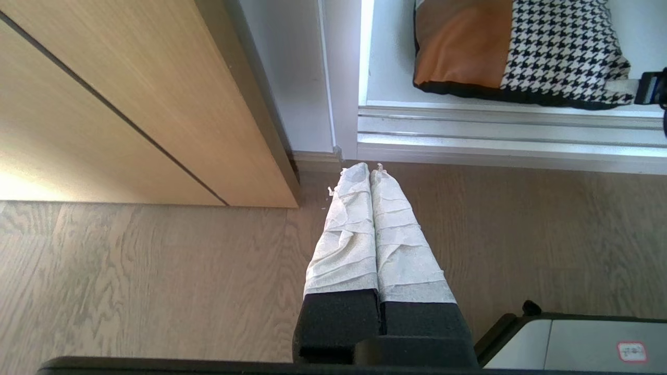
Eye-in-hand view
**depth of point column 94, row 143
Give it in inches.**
18.7 inches

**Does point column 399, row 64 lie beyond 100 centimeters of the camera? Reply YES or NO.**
NO

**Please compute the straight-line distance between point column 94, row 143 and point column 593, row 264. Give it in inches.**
35.6 inches

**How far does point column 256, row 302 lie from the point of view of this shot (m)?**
0.687 meters

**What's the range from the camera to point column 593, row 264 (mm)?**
668 millimeters

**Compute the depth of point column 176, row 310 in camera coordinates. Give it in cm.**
68.7 centimeters

